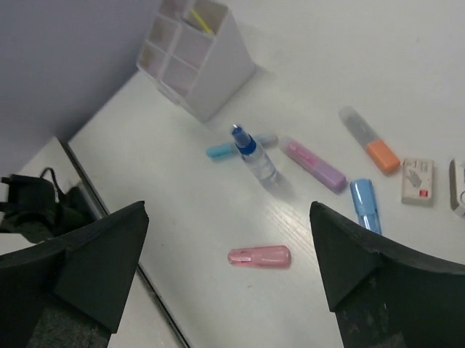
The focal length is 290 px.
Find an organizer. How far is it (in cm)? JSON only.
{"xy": [179, 47], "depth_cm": 50.5}
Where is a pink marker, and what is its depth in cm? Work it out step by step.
Pixel: (327, 174)
Edges: (307, 170), (317, 156)
Span in pixels = sqrt((317 - 307)^2 + (170 - 156)^2) = 17 px
Real span: about 2.4 cm
Distance from the camera = focal length * real span / span in pixels = 290 * 2.4 / 17 = 40.9 cm
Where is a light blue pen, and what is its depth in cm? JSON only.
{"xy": [221, 151], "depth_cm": 46.7}
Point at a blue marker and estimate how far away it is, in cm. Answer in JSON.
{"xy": [364, 199], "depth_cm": 35.3}
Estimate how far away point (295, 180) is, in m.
0.41
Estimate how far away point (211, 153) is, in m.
0.47
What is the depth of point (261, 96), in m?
0.51
